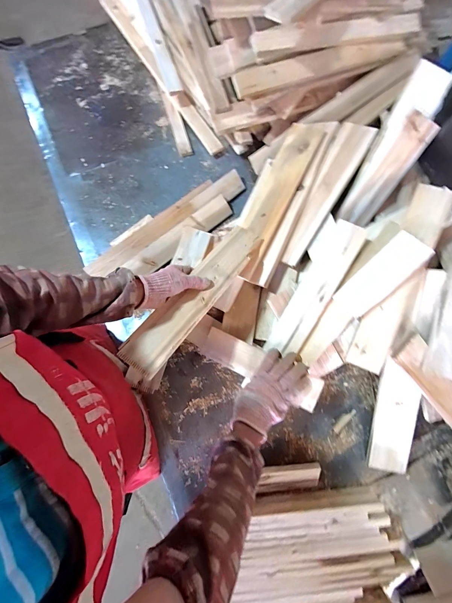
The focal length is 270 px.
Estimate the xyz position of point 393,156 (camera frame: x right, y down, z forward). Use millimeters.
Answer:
(367, -320, 589)

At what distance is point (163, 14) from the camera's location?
76.1 centimetres

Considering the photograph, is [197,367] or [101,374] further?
[197,367]

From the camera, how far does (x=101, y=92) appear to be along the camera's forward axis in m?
0.81

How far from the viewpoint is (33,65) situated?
2.649 feet

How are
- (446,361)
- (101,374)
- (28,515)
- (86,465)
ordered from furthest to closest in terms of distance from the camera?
1. (446,361)
2. (101,374)
3. (86,465)
4. (28,515)

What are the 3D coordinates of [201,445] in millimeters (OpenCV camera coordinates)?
(-56, 336, 623)

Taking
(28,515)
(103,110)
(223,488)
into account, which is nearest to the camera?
(28,515)

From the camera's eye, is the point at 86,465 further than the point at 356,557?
No

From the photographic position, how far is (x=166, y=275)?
19.32 inches

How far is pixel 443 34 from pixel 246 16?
22.68 inches

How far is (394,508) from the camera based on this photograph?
61.4 centimetres

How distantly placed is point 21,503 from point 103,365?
0.877 ft

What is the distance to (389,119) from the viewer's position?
56.4 cm

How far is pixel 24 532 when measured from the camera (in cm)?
18.3

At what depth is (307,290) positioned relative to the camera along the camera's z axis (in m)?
0.58

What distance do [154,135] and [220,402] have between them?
766mm

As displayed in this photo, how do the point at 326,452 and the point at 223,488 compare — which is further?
the point at 326,452

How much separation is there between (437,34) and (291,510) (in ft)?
4.07

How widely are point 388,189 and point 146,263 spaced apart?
0.60 meters

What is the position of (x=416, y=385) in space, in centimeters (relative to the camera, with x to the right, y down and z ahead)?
(40.8, 18.0, 57.3)

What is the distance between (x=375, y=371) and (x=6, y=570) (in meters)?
0.58

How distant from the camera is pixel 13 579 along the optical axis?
167mm
